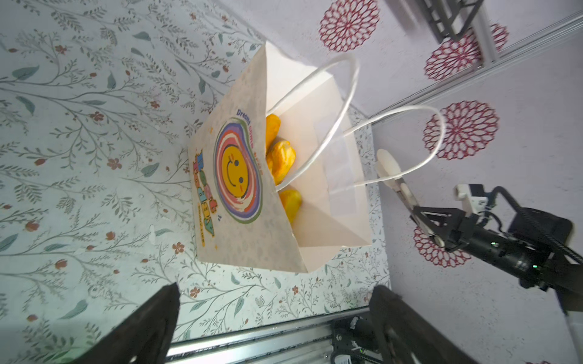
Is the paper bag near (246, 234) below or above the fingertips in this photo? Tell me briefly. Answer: In the photo, the paper bag near (246, 234) is above the fingertips.
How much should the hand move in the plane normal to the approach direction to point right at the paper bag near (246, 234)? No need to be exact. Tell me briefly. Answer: Move the gripper 0.03 m left and 0.07 m down.
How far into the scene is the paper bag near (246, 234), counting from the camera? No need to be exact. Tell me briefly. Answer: It's 0.24 m away.
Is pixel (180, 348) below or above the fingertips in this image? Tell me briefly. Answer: In the image, pixel (180, 348) is below the fingertips.
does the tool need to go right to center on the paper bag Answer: No.
